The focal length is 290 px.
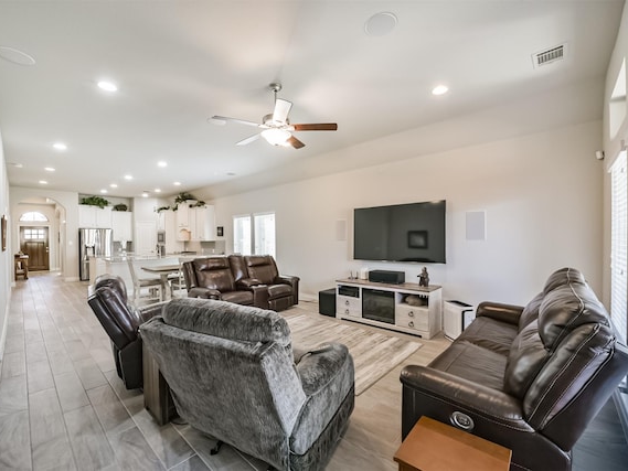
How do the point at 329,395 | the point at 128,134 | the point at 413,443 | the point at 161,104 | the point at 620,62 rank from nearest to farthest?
the point at 413,443
the point at 329,395
the point at 620,62
the point at 161,104
the point at 128,134

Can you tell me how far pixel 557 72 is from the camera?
2583 mm

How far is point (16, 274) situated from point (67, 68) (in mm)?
10328

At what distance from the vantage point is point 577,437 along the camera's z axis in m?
1.14

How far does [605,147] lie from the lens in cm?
295

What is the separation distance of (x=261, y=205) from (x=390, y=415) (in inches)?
232

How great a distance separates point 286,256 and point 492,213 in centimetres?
423

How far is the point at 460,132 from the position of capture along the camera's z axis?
3.73m

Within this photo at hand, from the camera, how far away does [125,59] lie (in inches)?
97.3

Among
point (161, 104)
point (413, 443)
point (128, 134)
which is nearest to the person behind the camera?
point (413, 443)

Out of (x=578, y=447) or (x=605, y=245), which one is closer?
(x=578, y=447)

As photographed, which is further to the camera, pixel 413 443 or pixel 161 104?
pixel 161 104

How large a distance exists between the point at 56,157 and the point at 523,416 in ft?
24.4

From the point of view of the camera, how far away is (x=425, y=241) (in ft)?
14.0

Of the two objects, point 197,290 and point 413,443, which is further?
point 197,290

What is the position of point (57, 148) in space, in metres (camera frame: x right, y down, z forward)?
(-4.32, -1.47, 4.93)

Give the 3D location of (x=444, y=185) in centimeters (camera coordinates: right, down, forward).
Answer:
(193, -73, 418)

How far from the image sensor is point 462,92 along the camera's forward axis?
293 cm

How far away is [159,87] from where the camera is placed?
2927 mm

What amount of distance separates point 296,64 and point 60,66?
210cm

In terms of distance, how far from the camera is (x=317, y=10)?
1.92m

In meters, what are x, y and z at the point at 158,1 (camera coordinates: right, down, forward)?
(-1.00, -1.50, 1.86)

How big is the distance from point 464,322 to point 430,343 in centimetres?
51
